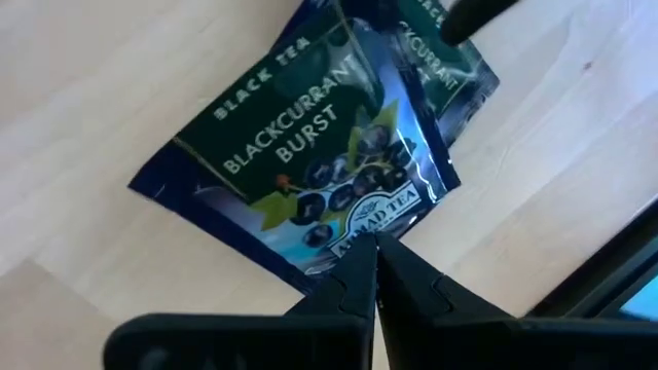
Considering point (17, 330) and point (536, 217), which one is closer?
point (17, 330)

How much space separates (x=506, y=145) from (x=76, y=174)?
13.9 centimetres

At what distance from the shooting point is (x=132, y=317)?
0.11 meters

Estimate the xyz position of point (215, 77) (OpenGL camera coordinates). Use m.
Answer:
(-0.034, 0.032, -0.095)

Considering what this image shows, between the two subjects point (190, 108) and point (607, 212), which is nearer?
point (190, 108)

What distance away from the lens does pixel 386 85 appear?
101 millimetres

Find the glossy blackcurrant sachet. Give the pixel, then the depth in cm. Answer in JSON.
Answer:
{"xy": [319, 164], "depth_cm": 10.2}

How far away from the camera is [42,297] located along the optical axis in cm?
9.9

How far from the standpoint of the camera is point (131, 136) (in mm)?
94

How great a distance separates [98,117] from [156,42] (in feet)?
0.09

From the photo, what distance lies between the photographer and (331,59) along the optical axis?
0.10m

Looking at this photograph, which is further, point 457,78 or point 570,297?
point 570,297

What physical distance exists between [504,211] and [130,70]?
0.13 m

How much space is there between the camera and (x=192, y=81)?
0.309 ft

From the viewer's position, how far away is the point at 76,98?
8.9 centimetres

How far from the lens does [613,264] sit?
14.8cm

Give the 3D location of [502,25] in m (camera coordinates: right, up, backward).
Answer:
(0.057, 0.055, -0.111)

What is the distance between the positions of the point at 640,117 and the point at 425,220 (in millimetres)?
96
